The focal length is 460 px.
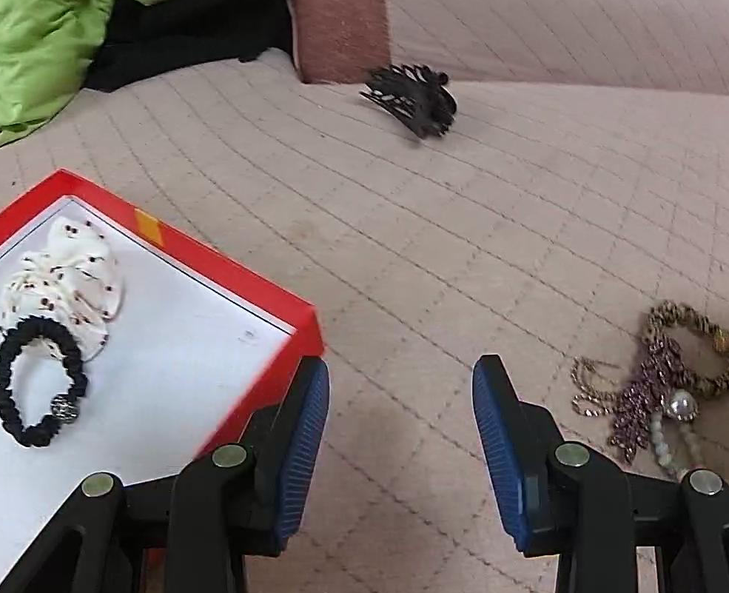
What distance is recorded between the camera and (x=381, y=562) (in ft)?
0.49

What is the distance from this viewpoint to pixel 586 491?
2.56 inches

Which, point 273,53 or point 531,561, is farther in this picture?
point 273,53

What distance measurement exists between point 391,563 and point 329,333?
0.11m

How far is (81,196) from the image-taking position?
0.938 feet

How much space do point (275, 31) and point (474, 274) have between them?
0.41 meters

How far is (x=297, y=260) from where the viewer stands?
0.26m

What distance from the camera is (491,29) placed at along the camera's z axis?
412 millimetres

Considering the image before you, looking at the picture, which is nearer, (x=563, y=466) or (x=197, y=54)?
(x=563, y=466)

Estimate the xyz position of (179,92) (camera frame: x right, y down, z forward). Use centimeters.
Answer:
(-18.9, -19.7, 39.5)

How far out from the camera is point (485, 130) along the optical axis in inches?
13.58

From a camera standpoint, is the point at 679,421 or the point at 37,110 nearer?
the point at 679,421

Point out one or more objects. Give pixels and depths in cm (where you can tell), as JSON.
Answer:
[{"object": "white scrunchie", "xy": [66, 286], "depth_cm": 18.4}, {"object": "red tray", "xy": [288, 308], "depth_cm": 19.3}, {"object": "pink bolster", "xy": [554, 8], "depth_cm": 39.4}, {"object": "black hair tie", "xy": [36, 382]}]

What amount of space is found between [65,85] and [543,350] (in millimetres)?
527

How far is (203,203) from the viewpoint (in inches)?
11.60

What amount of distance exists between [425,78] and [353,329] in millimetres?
226

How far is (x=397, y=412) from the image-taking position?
19.1 centimetres

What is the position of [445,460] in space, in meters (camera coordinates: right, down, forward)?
(0.032, 0.067, 0.175)
